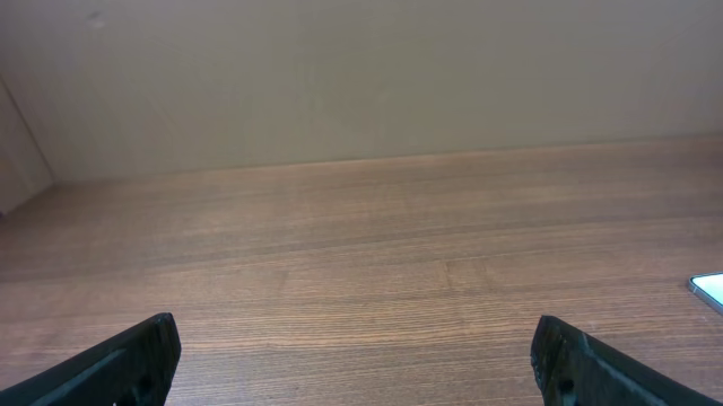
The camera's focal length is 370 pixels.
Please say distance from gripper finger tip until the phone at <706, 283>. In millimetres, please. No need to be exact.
369 millimeters
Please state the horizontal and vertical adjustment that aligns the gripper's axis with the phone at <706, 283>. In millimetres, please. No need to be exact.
right by 296 millimeters; down by 127 millimeters
